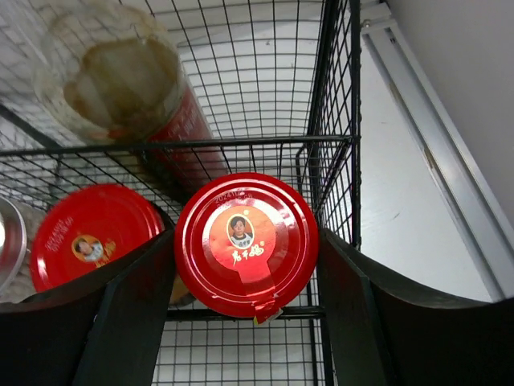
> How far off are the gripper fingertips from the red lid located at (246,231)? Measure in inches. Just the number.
0.7
